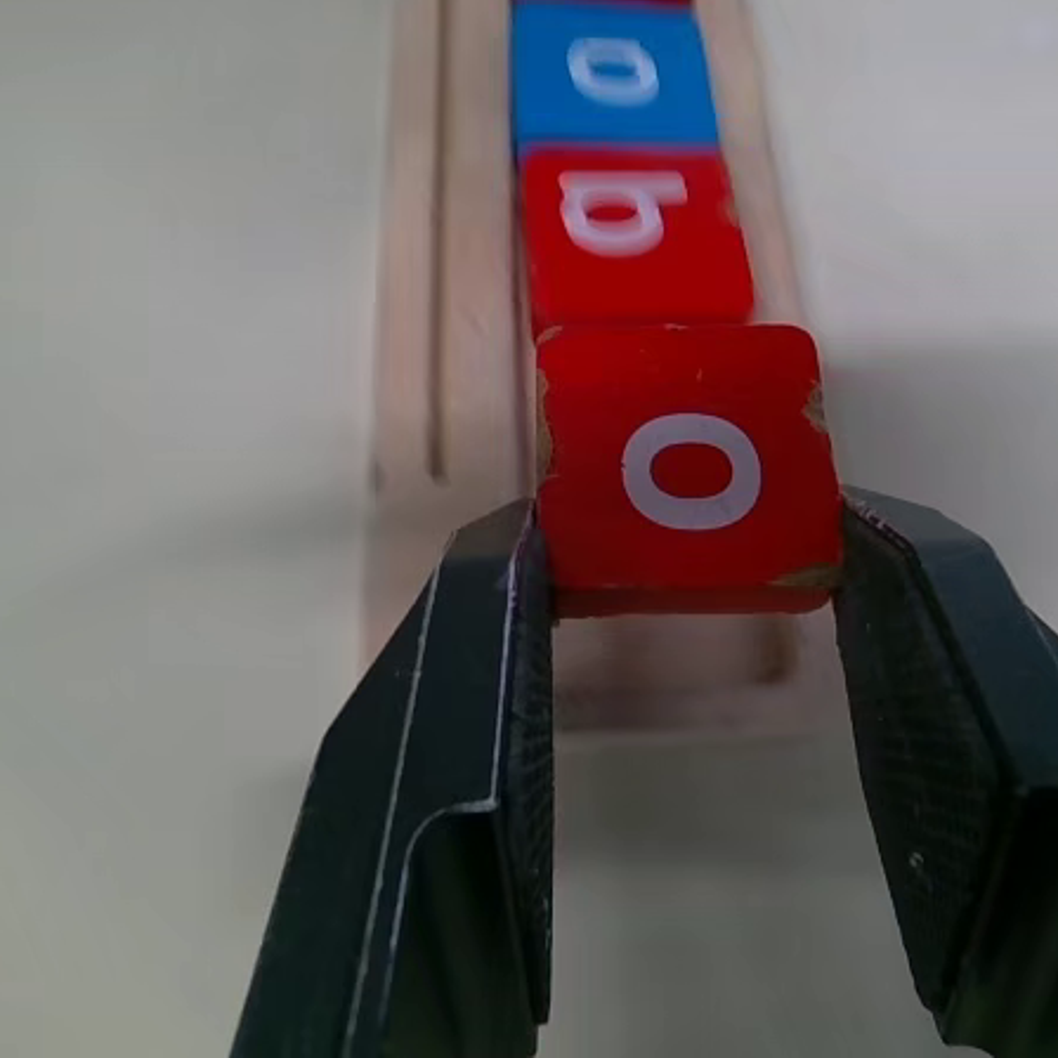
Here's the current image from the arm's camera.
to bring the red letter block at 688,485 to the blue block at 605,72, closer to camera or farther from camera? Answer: farther
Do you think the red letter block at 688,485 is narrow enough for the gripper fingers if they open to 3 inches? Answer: yes
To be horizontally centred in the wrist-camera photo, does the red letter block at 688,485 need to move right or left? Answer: left
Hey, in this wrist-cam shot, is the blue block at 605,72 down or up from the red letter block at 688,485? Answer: up
